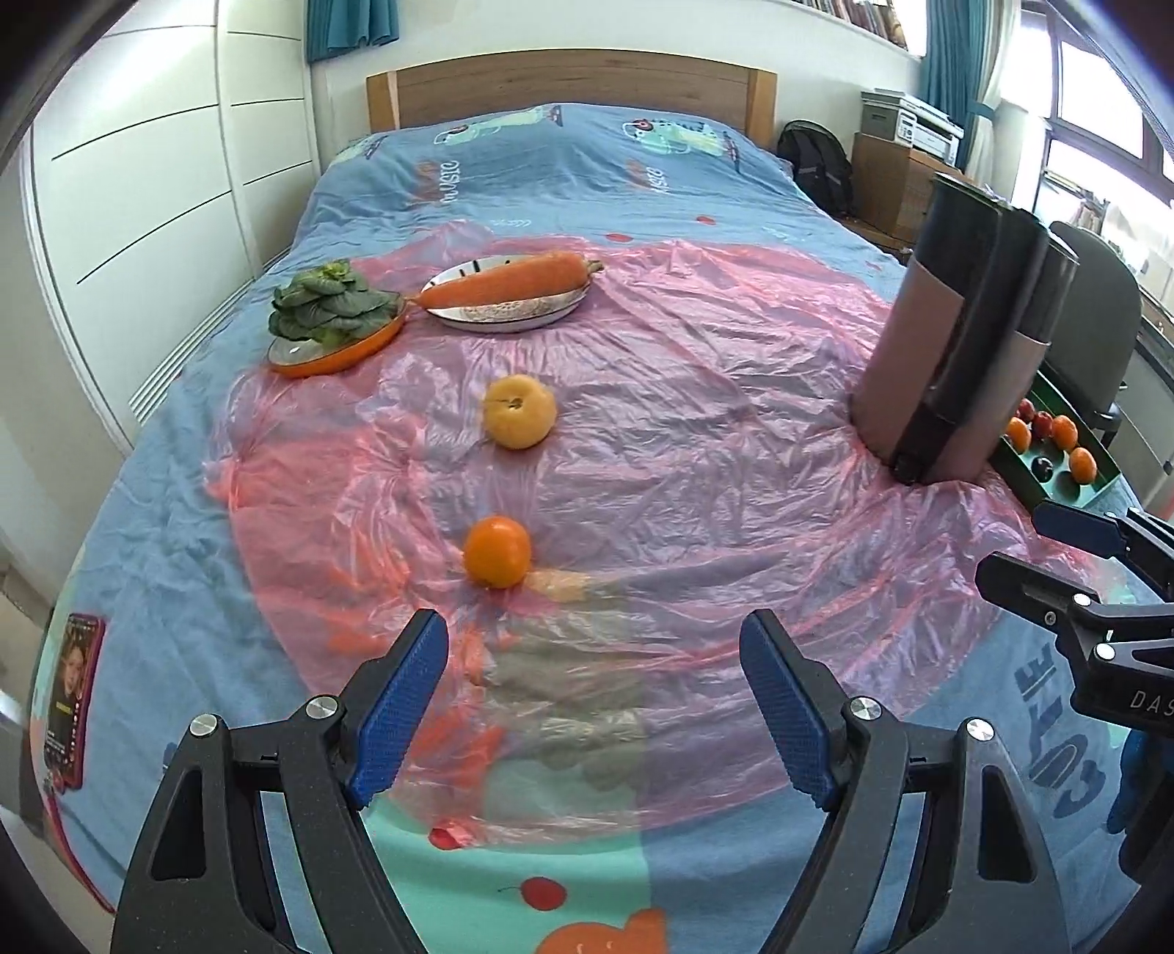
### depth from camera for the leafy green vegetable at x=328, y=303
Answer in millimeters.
374 millimeters

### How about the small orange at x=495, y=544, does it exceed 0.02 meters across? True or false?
true

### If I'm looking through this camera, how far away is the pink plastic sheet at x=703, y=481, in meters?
0.29 meters

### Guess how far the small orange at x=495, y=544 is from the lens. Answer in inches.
9 inches

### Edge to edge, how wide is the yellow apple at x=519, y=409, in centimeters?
5 centimeters

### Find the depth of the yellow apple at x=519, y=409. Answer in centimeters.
30 centimeters

